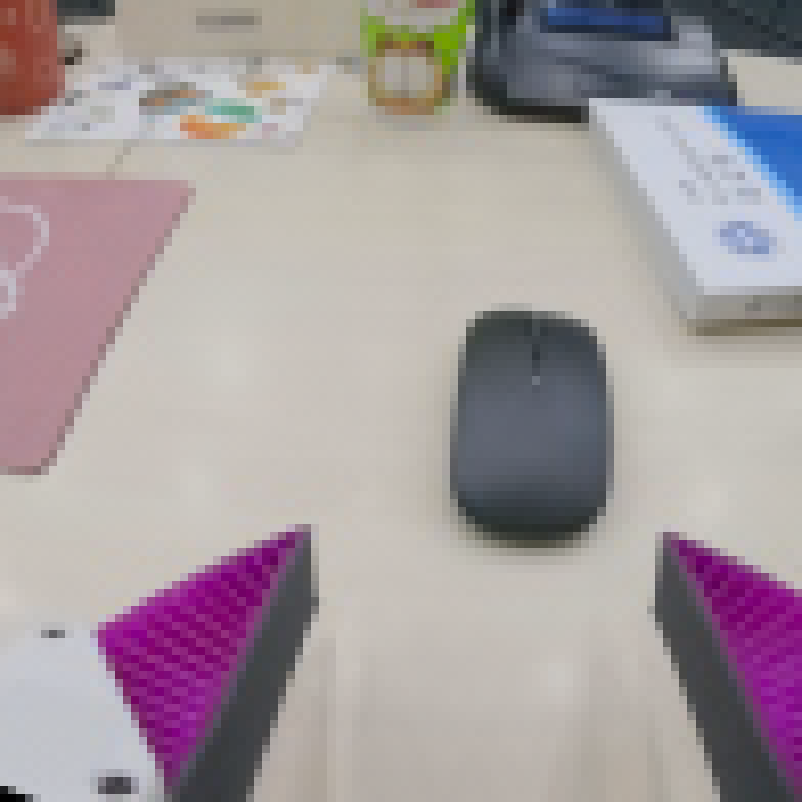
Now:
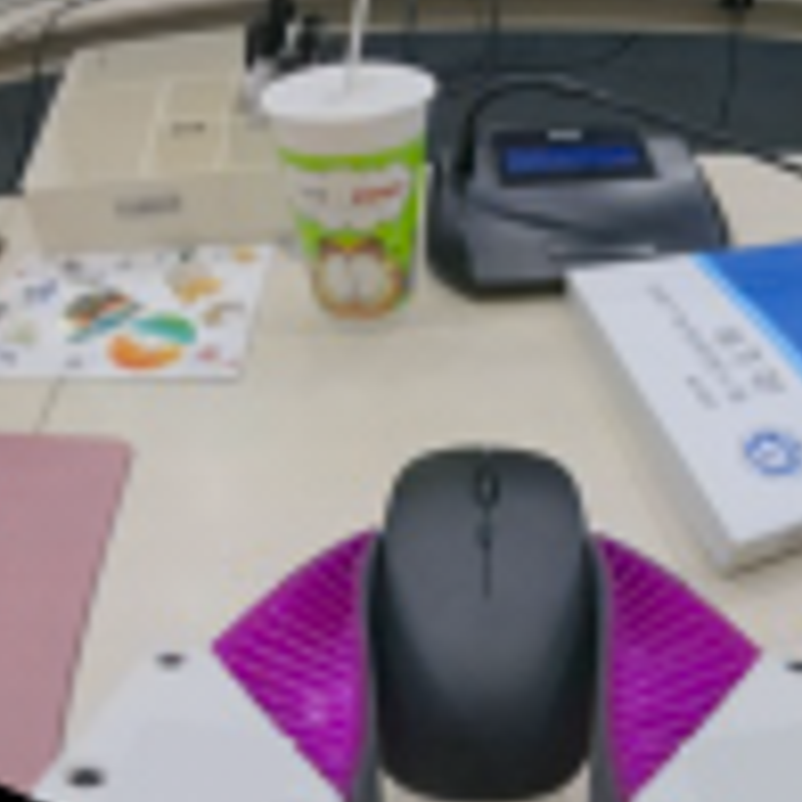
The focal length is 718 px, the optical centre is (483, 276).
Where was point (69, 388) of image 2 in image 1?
[140, 147]
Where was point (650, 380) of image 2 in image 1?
[648, 177]
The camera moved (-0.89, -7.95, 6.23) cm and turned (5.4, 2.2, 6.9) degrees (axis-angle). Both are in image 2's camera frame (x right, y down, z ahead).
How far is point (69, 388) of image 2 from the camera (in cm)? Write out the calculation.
Same point in image 1: (140, 147)
Lens distortion: too large to triangulate
Depth ≈ 35.8 cm
